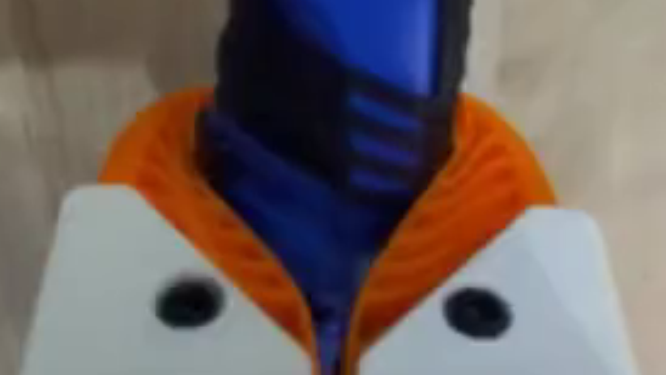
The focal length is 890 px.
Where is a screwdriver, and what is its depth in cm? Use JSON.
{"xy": [341, 10], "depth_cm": 15.3}
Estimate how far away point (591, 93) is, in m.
0.289
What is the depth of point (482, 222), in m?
0.157
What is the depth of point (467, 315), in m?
0.139
